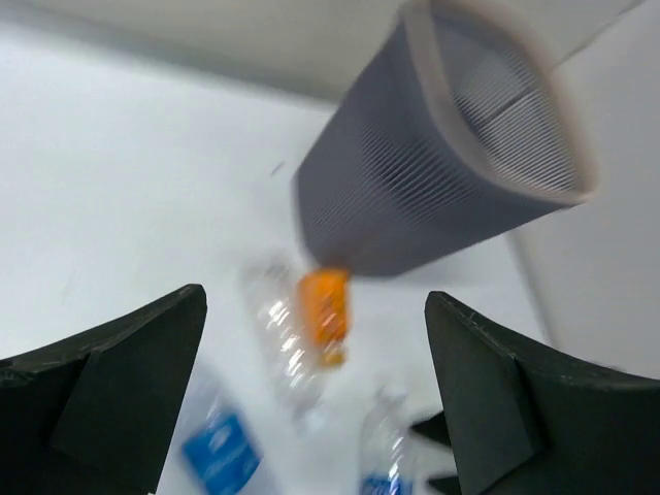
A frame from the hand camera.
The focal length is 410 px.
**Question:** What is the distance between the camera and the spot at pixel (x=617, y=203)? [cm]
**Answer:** 70.5 cm

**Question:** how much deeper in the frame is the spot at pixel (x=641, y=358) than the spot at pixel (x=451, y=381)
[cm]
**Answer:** 55.0 cm

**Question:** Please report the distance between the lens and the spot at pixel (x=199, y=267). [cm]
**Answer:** 50.2 cm

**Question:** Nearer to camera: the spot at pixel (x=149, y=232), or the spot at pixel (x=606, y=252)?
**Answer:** the spot at pixel (x=149, y=232)

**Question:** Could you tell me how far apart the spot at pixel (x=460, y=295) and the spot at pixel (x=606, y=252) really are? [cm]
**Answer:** 27.1 cm

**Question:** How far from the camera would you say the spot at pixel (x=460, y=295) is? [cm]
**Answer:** 72.8 cm

